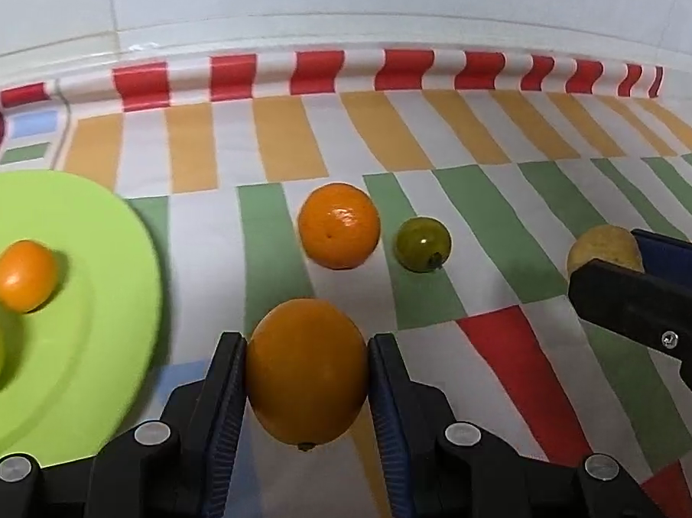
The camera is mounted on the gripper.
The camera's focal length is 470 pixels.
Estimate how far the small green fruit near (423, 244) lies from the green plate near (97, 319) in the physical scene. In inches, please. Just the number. 6.2
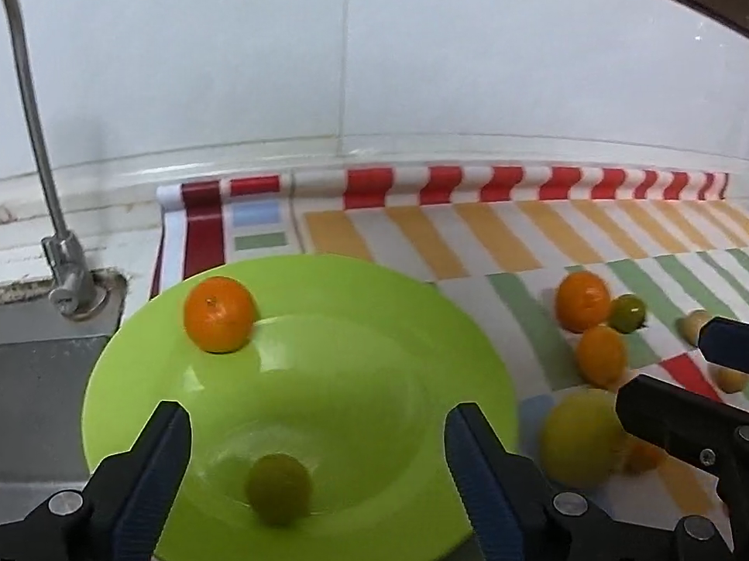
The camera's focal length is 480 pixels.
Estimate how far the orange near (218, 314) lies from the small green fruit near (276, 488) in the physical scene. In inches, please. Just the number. 4.3
